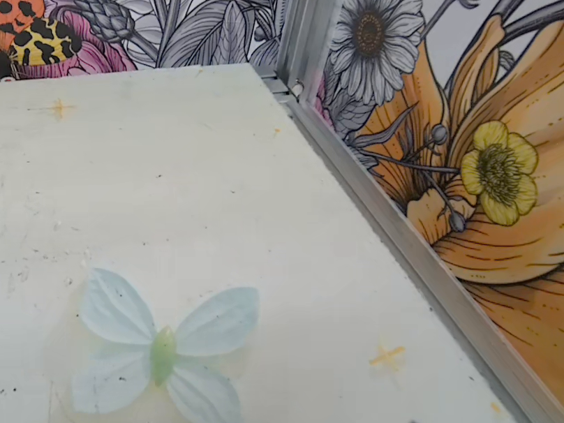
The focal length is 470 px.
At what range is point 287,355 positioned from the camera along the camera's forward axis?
27.1cm

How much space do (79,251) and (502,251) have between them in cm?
29.0

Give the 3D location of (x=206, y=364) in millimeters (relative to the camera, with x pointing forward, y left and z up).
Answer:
(254, 43, -77)

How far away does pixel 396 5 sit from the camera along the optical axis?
0.423 metres

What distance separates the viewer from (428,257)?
1.357 ft

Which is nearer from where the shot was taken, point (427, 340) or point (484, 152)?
point (427, 340)

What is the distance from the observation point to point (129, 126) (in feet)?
1.242

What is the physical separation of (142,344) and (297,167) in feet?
0.628

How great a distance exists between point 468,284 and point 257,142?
0.620 ft

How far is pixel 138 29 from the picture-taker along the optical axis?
17.39 inches

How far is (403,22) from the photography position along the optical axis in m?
0.419

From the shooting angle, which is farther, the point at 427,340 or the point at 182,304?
the point at 427,340

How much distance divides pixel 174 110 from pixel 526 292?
0.947ft

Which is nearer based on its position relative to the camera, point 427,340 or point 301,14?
point 427,340

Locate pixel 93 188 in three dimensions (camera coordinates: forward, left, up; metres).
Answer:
(0.320, 0.139, 0.015)

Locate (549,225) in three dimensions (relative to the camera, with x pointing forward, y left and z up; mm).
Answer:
(342, -157, -7)

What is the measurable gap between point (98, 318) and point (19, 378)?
0.050m

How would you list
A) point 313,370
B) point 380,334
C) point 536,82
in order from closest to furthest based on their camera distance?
1. point 313,370
2. point 380,334
3. point 536,82

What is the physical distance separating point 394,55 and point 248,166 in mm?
162

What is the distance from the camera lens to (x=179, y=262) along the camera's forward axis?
296 mm

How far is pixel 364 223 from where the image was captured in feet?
1.182

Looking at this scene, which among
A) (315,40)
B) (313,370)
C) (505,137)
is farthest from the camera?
(315,40)

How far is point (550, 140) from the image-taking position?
33.3 cm
